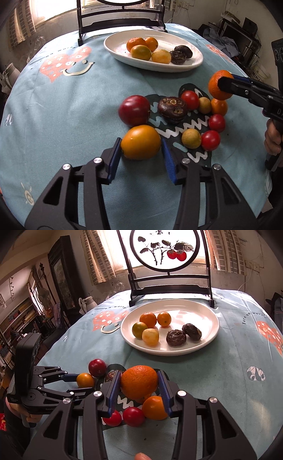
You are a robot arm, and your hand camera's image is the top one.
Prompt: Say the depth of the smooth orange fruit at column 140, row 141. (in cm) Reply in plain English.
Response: Maybe 9.8 cm.

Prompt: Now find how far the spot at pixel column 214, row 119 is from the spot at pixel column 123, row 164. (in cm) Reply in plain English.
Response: Straight line: 14.1 cm.

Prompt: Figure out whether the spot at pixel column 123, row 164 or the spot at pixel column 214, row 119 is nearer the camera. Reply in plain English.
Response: The nearer one is the spot at pixel column 123, row 164.

